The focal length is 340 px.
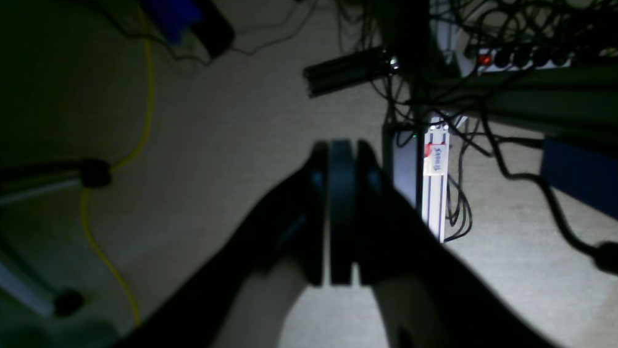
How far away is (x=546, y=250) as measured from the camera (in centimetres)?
87.3

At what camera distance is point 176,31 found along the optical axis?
0.151 metres

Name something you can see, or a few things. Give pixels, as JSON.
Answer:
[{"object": "yellow cable", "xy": [149, 107]}, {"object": "power strip", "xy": [520, 61]}]

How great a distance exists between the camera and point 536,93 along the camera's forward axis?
1.037 ft

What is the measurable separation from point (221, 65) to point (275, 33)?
0.156 meters

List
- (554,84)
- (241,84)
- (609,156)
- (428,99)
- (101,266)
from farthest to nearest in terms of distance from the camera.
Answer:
(101,266), (241,84), (428,99), (554,84), (609,156)

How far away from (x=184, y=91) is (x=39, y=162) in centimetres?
49.0

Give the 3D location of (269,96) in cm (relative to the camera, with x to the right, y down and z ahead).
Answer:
(-9.6, -19.5, 87.6)

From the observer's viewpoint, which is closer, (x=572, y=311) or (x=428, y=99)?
(x=428, y=99)

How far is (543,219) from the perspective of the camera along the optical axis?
0.855 m

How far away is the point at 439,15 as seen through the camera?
0.729 metres

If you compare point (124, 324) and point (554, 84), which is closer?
point (554, 84)

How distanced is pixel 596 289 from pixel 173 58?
1.332 metres

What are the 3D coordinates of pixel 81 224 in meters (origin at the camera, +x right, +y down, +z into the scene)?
(-0.659, 0.149, 1.037)

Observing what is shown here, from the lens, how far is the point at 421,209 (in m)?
0.828

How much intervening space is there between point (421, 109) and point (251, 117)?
1.401 ft

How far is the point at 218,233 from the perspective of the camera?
98.1cm

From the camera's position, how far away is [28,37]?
94.0cm
